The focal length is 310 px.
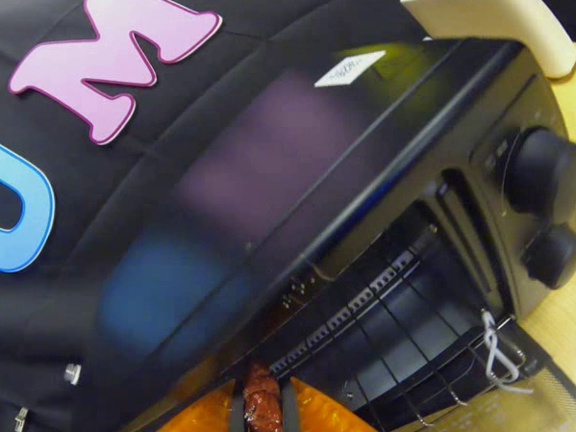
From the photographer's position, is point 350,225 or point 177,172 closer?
point 350,225

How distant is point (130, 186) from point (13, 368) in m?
0.673

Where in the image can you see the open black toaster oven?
(405, 214)

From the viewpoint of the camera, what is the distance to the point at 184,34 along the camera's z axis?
461 millimetres

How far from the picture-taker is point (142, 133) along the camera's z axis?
1.684 ft

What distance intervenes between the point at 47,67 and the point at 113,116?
19.9 cm

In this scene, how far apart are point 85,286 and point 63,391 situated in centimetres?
39.4

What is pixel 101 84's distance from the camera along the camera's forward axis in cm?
45.0

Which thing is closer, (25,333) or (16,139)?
(16,139)

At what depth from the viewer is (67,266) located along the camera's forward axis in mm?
545

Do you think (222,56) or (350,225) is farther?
(222,56)

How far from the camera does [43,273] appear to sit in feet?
1.727

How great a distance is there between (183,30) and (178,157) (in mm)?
287

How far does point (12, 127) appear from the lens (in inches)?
16.10

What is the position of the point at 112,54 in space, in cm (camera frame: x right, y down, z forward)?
(-30.0, -35.2, 43.3)

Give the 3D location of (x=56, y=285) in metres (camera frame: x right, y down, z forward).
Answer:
(-0.511, 0.159, 0.543)

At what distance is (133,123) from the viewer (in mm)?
500

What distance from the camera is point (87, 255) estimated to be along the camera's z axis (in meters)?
0.556
